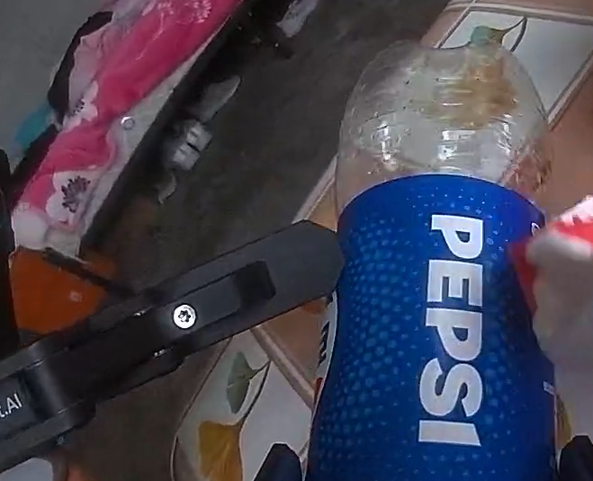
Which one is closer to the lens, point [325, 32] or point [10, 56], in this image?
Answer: point [325, 32]
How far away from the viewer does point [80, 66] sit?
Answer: 6.5 feet
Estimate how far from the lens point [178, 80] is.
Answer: 6.2 feet
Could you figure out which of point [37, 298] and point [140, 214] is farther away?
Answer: point [140, 214]
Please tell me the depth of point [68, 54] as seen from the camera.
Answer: 6.8 feet
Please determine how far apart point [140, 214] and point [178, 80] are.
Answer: 1.9 feet
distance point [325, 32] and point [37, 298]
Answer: 4.5 feet
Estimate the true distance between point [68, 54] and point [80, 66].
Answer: 0.6 feet
